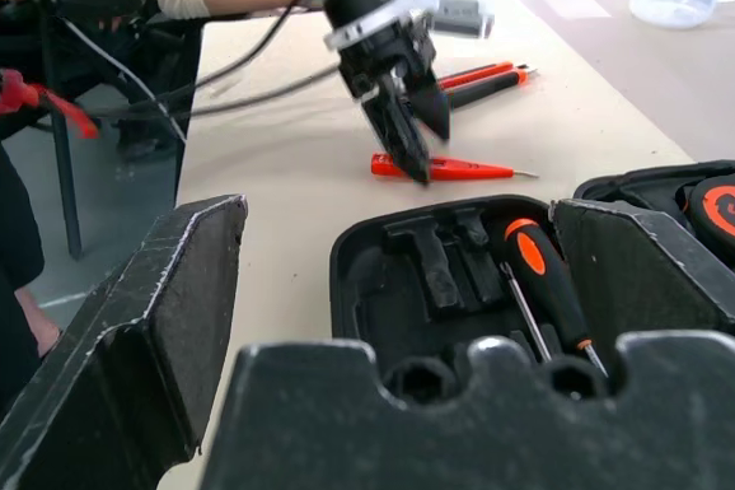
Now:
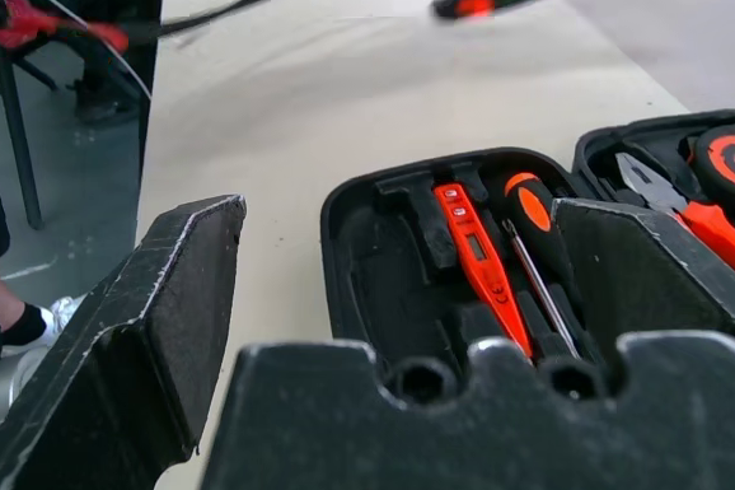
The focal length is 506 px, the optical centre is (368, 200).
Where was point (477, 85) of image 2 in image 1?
[487, 134]
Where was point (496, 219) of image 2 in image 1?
[495, 261]
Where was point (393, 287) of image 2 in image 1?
[396, 323]
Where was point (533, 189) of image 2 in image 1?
[531, 234]
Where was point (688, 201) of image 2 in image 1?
hidden
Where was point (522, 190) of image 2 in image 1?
[520, 235]
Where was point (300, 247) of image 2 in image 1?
[313, 283]
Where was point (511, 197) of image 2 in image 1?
[510, 242]
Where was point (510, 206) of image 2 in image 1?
[508, 250]
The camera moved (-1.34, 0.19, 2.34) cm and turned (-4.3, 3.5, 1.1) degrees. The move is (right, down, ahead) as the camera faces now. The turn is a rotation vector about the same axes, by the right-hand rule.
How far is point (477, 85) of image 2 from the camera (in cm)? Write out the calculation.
Match in image 1: (487, 134)
Lens distortion: small
Without the rotation = (487, 134) rotated by (4.3, -3.5, -1.1) degrees = (454, 94)
Parallax in x = 454 - 477 = -23 px
Pixels from centre = 454 - 368 = 86 px
Depth = (focal length · move right - pixels from centre · move ahead) / parallax = (506 · (-1.34) - 86 · 2.34) / (-23) = (-678.04 - 201.24) / (-23) = -879.28 / (-23) = 38.2 cm
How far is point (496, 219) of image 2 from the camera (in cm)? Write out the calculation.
Match in image 1: (495, 261)
Lens distortion: small
Without the rotation = (495, 261) rotated by (4.3, -3.5, -1.1) degrees = (463, 220)
Parallax in x = 463 - 496 = -33 px
Pixels from centre = 463 - 368 = 95 px
Depth = (focal length · move right - pixels from centre · move ahead) / parallax = (506 · (-1.34) - 95 · 2.34) / (-33) = (-678.04 - 222.3) / (-33) = -900.34 / (-33) = 27.3 cm
